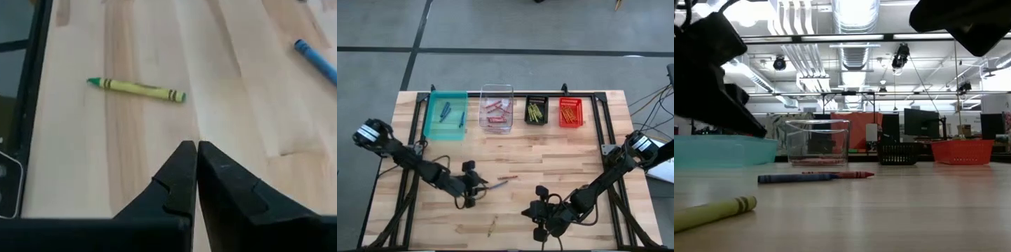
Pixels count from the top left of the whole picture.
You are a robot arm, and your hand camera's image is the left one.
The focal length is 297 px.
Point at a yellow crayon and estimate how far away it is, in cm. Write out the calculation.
Position in the image: (137, 88)
Endpoints: (88, 79), (185, 98)
Size in the image = sqrt((185 - 88)^2 + (98 - 79)^2) = 99 px
True size ≈ 9.3 cm
Distance from the camera = focal length * true size / size in the image = 297 * 9.3 / 99 = 27.9 cm
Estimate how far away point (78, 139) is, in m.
0.245
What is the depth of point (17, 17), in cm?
155.3
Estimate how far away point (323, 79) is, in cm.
25.1
